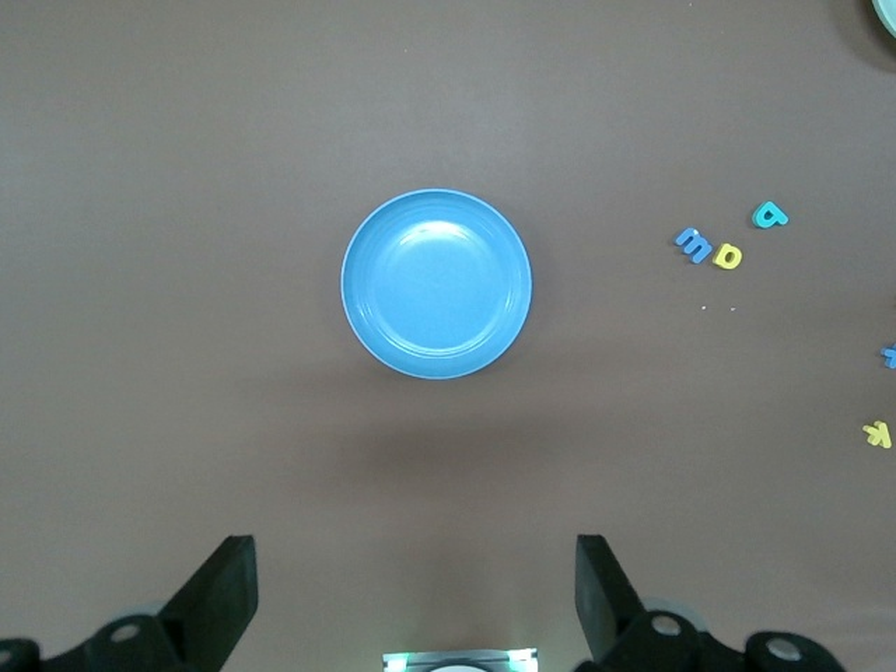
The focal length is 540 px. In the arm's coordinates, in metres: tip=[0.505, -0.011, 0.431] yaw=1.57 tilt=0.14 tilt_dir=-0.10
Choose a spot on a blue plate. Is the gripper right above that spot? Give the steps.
Blue plate: at (437, 276)
Spot straight below the gripper: (447, 308)
Offset right in the image ≈ -0.011 m
Offset up in the image ≈ 0.034 m
Image right, in the arm's axes = (cos(yaw), sin(yaw)) = (cos(1.57), sin(1.57)) = (0.001, 1.000)
Image up, in the arm's axes = (-sin(yaw), cos(yaw)) = (-1.000, 0.001)
Move = offset right · image right + offset up · image up = -0.011 · (0.001, 1.000) + 0.034 · (-1.000, 0.001) = (-0.034, -0.011) m
Goal = tip + move = (0.505, -0.011) + (-0.034, -0.011) = (0.471, -0.022) m
Length of the move = √((-0.034)² + (-0.011)²) = 0.036 m
Lined up (within 0.02 m)? 0.036 ≥ 0.02, so no
